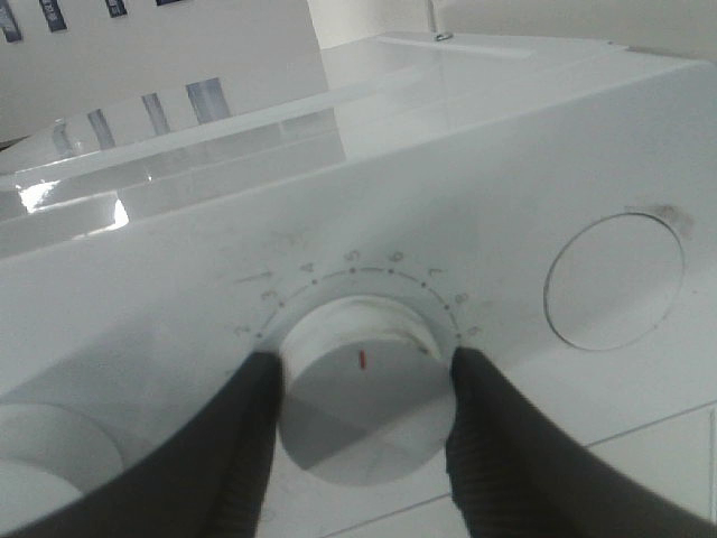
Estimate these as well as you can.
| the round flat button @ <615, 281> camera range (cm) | 13.2 |
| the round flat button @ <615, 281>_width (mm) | 36 |
